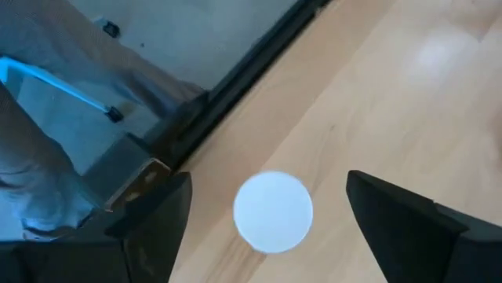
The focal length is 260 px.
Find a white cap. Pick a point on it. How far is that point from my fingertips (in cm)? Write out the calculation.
Where the fingertips would meet: pixel (274, 183), depth ≈ 10.9 cm
White cap: pixel (272, 203), depth ≈ 14.4 cm
Forward = object depth - fingertip depth = 14.4 - 10.9 = 3.5 cm
Right of the fingertips ≈ 0.2 cm
Down from the fingertips ≈ 1.7 cm
Total distance = sqrt(forward^2 + right^2 + down^2) = sqrt(3.5^2 + 0.2^2 + 1.7^2) = 3.9 cm
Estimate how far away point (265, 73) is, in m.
0.241
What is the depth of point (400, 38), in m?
0.256
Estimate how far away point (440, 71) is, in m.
0.249
